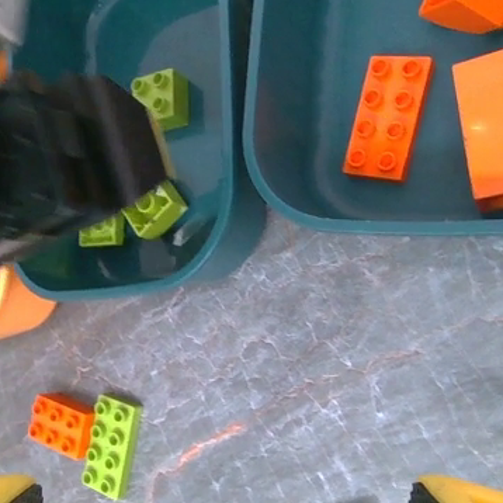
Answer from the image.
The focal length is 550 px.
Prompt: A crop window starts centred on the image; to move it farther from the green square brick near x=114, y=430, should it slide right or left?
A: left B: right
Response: B

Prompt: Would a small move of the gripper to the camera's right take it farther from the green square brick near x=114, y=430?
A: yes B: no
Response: A

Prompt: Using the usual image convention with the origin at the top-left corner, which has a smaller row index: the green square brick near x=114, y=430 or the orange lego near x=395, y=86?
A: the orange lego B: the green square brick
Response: A

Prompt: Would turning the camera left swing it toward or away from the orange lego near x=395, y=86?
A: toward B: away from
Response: B

